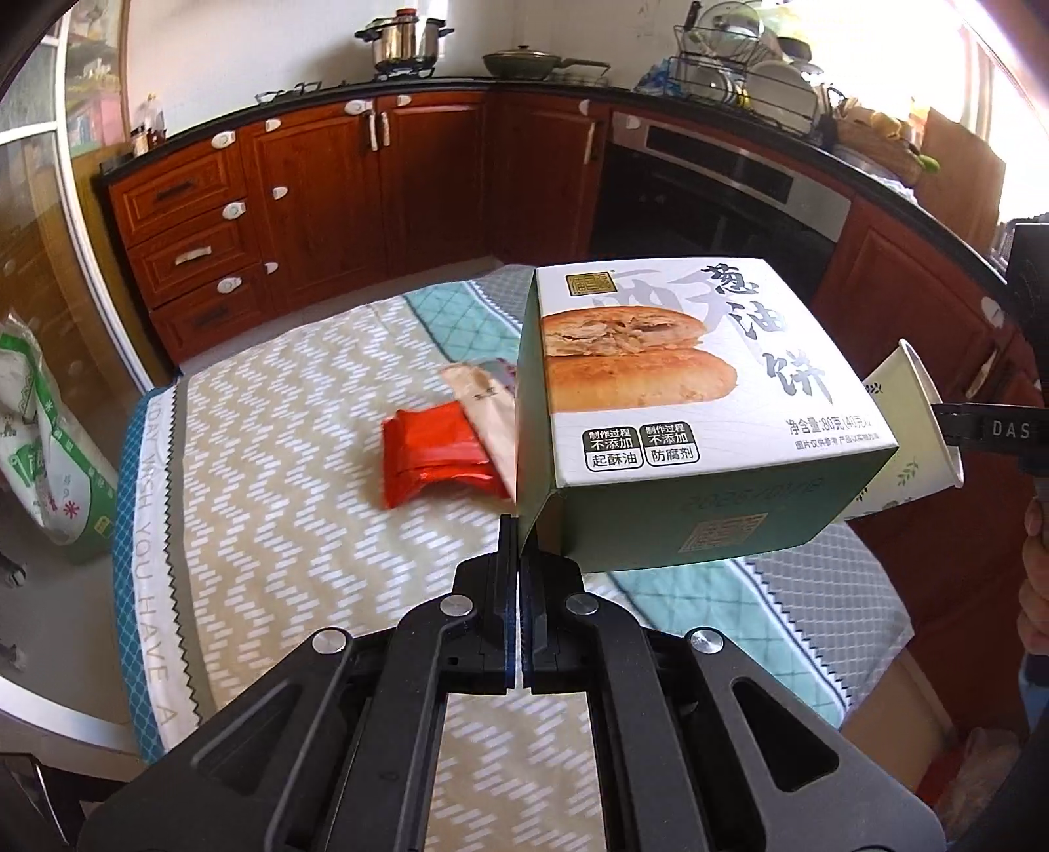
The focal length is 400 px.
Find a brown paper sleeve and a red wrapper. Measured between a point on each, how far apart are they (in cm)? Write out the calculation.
Brown paper sleeve: at (486, 407), depth ≈ 28.9 cm
Red wrapper: at (440, 453), depth ≈ 26.7 cm
Difference in the image plane ≈ 4.3 cm
Depth difference = 28.9 − 26.7 = 2.2 cm
Total distance = √(difference in the image plane² + depth difference²) = √(4.3² + 2.2²) = 4.8 cm
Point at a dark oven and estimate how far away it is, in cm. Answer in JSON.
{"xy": [715, 197], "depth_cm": 64.5}
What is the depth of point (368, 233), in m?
1.14
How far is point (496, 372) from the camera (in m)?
0.32
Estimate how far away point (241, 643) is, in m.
0.19
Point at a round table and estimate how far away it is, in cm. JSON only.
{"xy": [276, 525], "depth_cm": 25.2}
